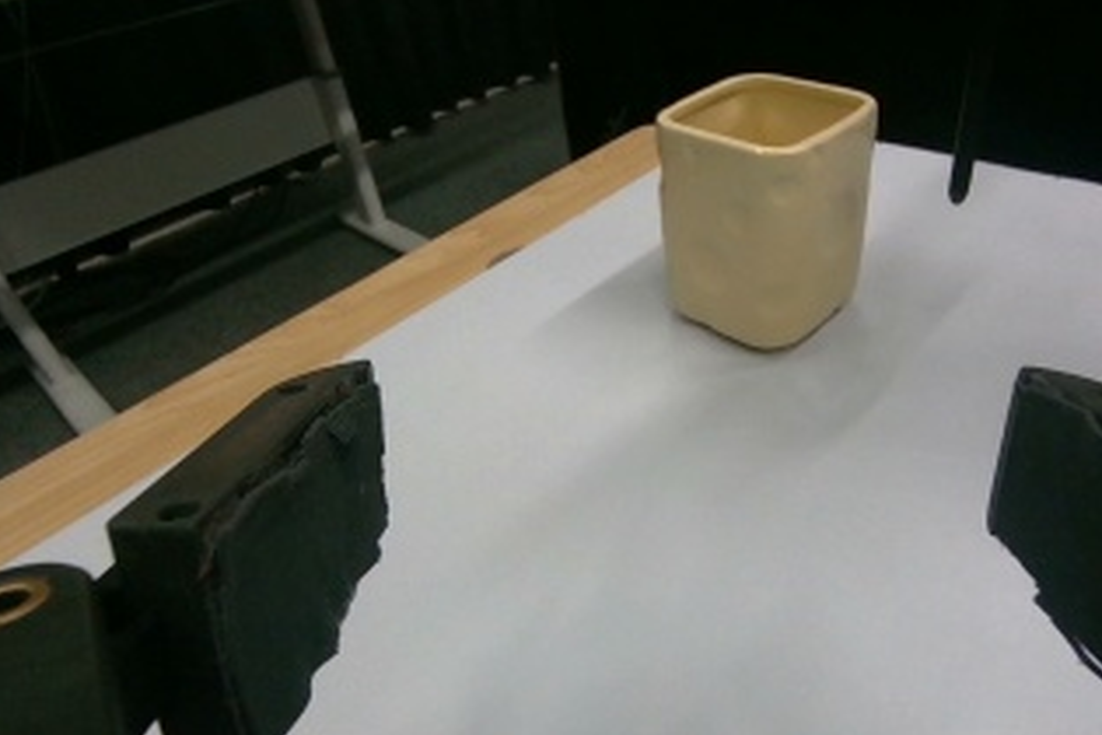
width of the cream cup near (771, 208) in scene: 10.0 centimetres
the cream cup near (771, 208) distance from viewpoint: 33.3 centimetres
